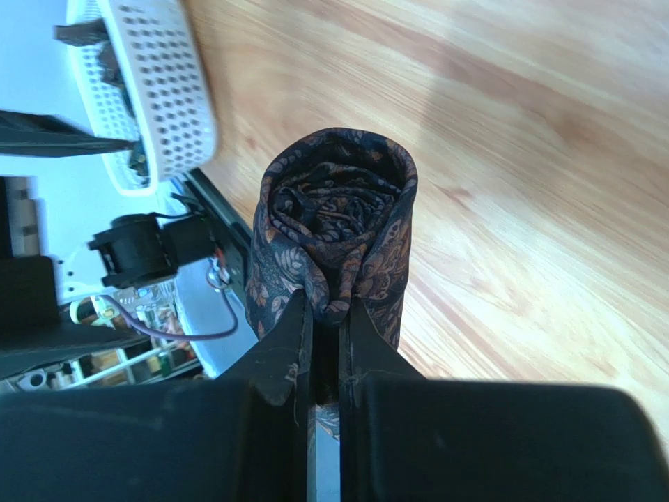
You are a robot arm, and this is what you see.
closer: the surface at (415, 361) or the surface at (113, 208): The surface at (415, 361)
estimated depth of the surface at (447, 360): 30.1 cm
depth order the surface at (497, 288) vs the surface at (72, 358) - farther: The surface at (497, 288)
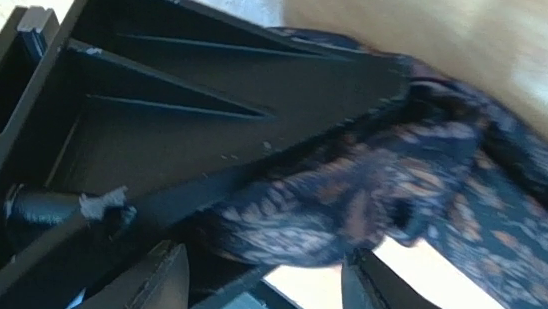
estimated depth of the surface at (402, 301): 10.3 cm
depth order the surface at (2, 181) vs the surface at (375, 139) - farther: The surface at (375, 139)
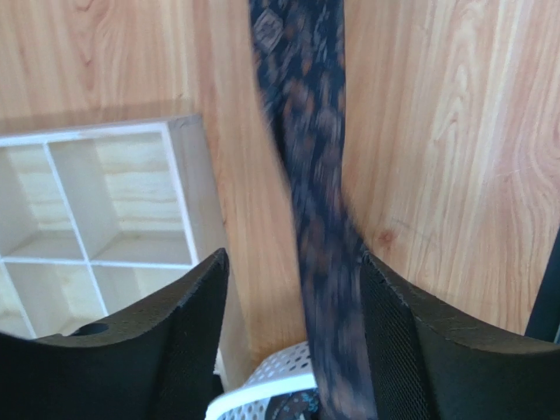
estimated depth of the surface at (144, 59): 30.5 cm
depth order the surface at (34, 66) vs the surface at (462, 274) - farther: The surface at (34, 66)
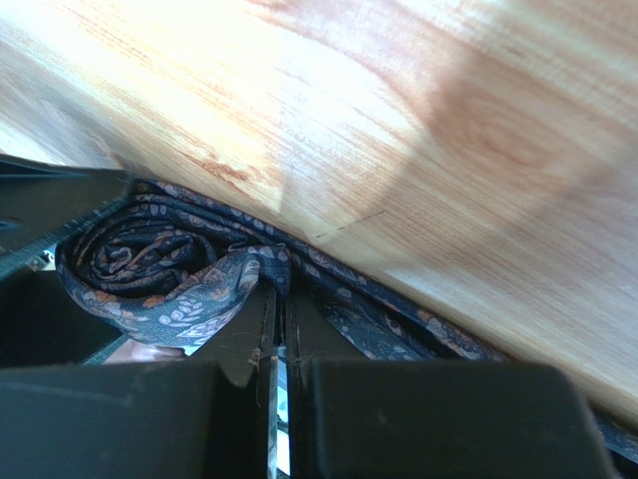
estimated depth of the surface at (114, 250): 13.8 cm
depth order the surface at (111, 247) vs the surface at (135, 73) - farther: The surface at (111, 247)
